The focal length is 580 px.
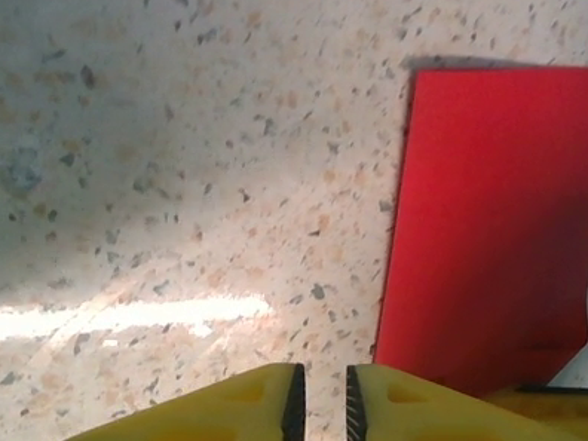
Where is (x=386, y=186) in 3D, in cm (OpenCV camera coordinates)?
(2.3, -0.8, 14.0)

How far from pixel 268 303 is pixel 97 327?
0.125 feet

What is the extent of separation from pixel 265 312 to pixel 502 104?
82 mm

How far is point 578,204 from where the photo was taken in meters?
0.18

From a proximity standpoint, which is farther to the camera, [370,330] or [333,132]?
[370,330]

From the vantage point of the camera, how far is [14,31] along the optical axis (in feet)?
0.30

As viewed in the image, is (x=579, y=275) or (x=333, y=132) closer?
(x=333, y=132)

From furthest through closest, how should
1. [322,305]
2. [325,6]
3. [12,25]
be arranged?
[322,305]
[325,6]
[12,25]

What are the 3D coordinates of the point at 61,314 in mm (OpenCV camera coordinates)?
(-44, 18, 113)

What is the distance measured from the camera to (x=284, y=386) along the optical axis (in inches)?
3.24

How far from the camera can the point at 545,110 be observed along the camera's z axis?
15.9cm

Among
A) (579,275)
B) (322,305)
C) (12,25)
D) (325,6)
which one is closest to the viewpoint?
(12,25)

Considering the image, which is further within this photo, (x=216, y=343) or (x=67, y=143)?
(x=216, y=343)

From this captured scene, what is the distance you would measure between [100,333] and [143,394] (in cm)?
1.9

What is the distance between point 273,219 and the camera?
0.13 m

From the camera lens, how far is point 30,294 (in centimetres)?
10.8

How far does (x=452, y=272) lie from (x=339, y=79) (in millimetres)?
71

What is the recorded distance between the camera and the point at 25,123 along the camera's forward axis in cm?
9.6

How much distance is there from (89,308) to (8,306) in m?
0.01

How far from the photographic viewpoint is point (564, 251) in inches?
7.45

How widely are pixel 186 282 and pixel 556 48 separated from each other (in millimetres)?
115

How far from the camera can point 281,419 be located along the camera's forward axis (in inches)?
2.91

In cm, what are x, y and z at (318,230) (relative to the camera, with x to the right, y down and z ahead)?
(0.6, 0.2, 13.5)
